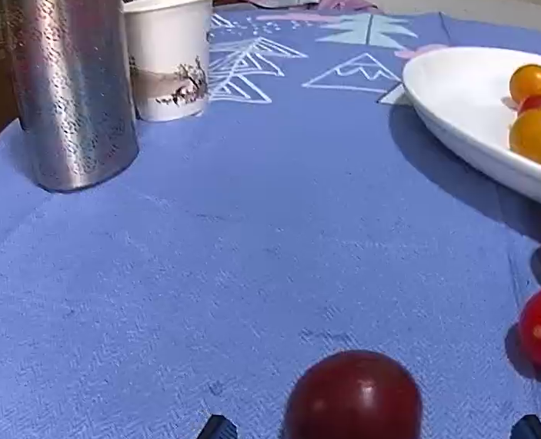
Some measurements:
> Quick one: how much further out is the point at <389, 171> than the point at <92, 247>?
39 mm.
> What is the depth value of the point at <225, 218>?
228 mm.
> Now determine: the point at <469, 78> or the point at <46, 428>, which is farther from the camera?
The point at <469, 78>.
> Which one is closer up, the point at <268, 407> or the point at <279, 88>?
The point at <268, 407>.
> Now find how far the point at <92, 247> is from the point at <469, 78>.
292 mm.
